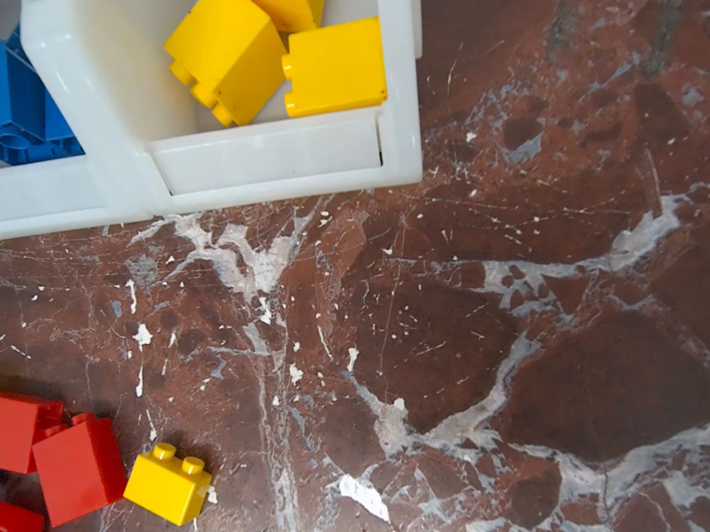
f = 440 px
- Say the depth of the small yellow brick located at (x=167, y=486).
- 19.6 centimetres
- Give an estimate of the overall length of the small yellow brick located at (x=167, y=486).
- 3.5 centimetres
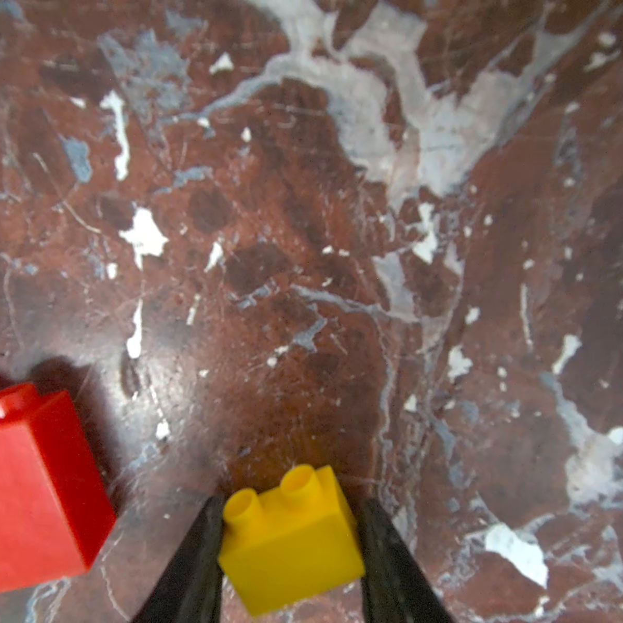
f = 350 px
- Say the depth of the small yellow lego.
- 8.0 centimetres
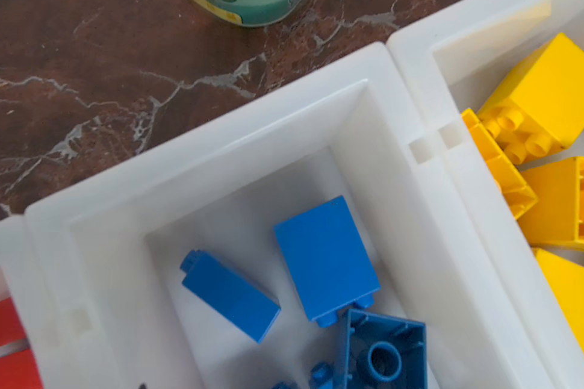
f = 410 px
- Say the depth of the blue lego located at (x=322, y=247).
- 16.4 centimetres
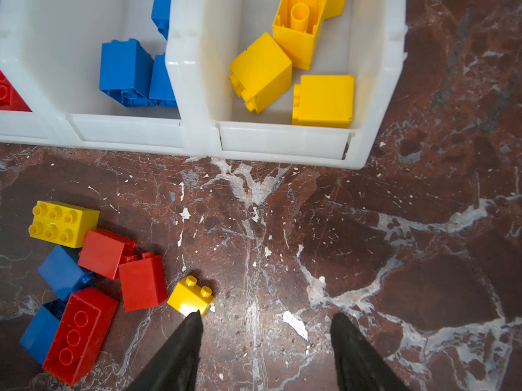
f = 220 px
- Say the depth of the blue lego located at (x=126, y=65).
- 18.2 centimetres
